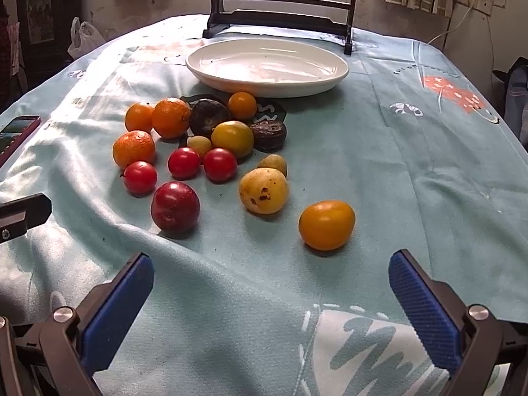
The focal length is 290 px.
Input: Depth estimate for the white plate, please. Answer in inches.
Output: Depth: 18.4 in.
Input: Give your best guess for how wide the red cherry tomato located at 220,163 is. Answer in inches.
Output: 1.2 in
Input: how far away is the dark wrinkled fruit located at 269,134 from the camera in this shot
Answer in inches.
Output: I'd estimate 11.4 in.
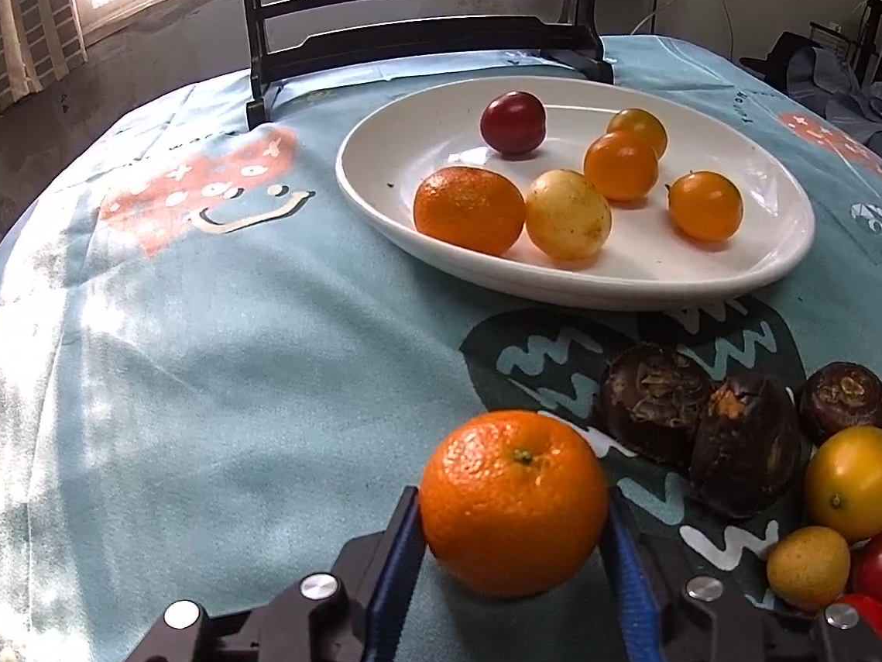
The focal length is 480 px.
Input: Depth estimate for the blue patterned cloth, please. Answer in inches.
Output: Depth: 5.8 in.
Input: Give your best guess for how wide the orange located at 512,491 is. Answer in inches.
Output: 1.7 in
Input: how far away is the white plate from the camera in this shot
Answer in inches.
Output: I'd estimate 8.0 in.
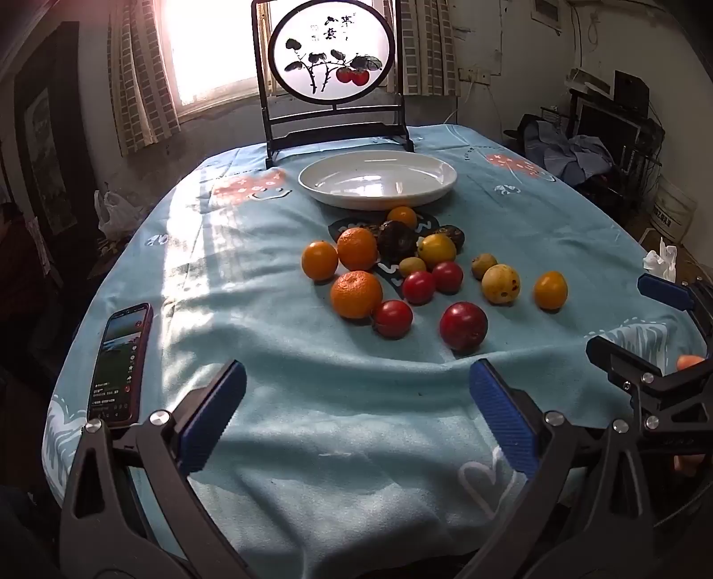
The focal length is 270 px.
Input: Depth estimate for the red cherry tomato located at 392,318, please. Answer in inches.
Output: Depth: 8.5 in.
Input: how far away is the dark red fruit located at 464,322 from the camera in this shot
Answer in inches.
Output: I'd estimate 7.6 in.
